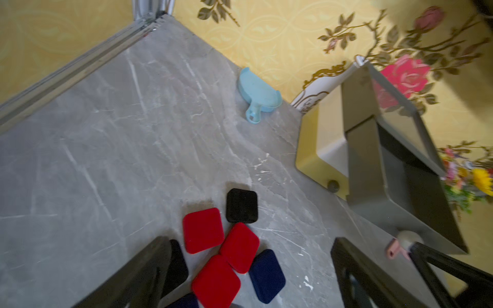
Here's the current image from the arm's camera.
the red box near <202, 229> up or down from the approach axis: Down.
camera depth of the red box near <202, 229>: 267 millimeters.
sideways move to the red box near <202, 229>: Left by 70 millimeters.
